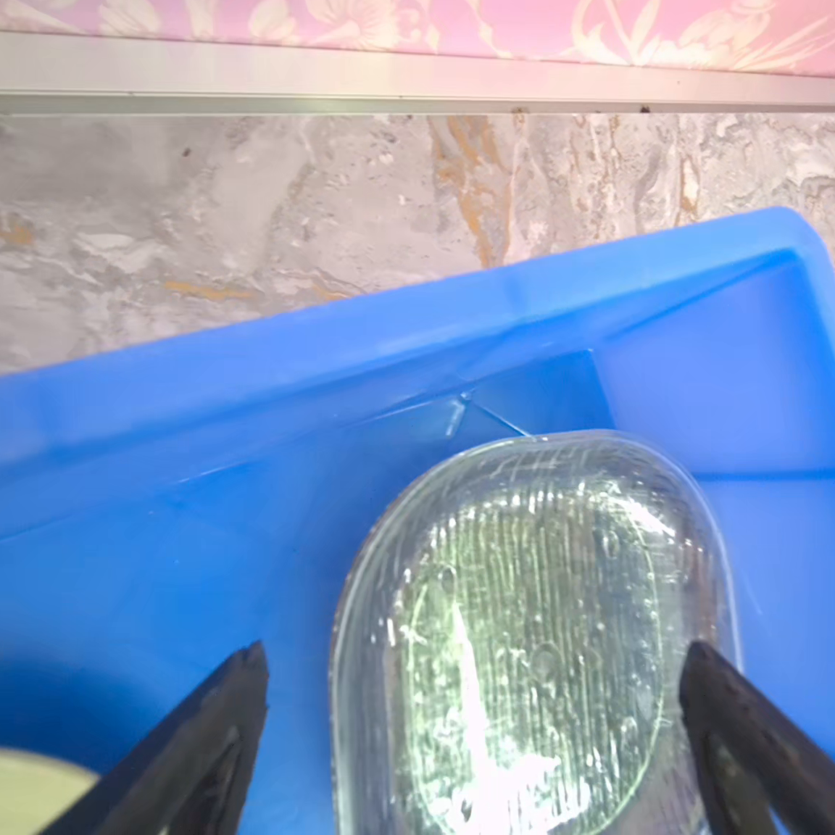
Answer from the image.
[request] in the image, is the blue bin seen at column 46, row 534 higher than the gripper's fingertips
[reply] Yes.
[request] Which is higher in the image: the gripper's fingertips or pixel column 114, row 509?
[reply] Pixel column 114, row 509.
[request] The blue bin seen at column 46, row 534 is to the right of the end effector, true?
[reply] No.
